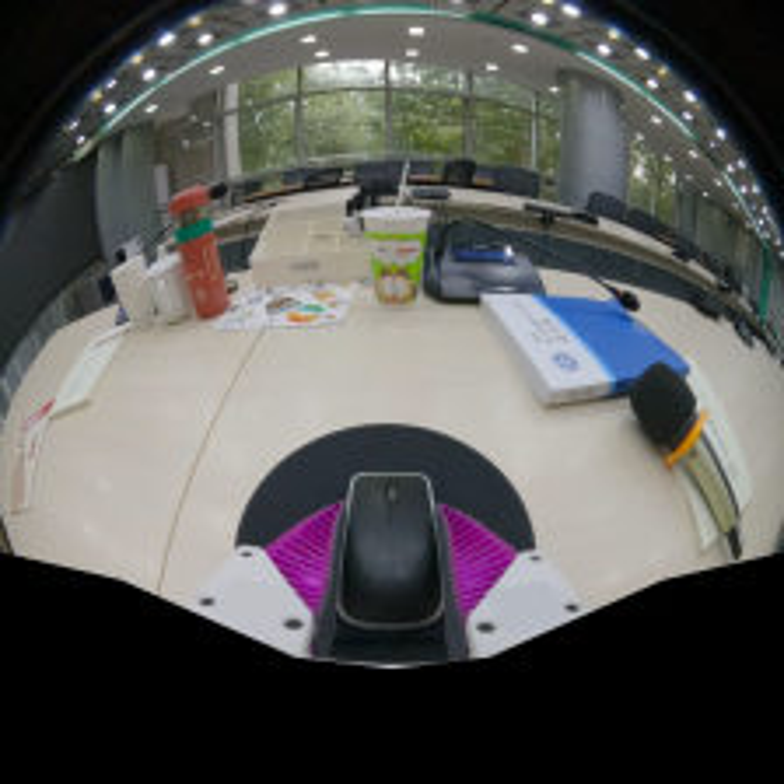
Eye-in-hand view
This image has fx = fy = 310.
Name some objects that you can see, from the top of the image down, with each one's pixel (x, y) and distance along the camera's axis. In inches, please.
1. black office chair: [460, 173]; 87.3 in
2. black office chair: [295, 176]; 127.5 in
3. black office chair: [512, 180]; 90.6 in
4. black office chair: [320, 180]; 90.7 in
5. black conference microphone: [215, 190]; 14.9 in
6. black office chair: [603, 204]; 87.2 in
7. red bottle: [190, 211]; 12.4 in
8. green and white cup: [397, 236]; 13.5 in
9. beige box: [316, 250]; 19.1 in
10. white mug: [166, 281]; 14.5 in
11. black conference microphone: [624, 299]; 14.7 in
12. blue and white box: [568, 348]; 12.2 in
13. round black mouse pad: [316, 477]; 8.8 in

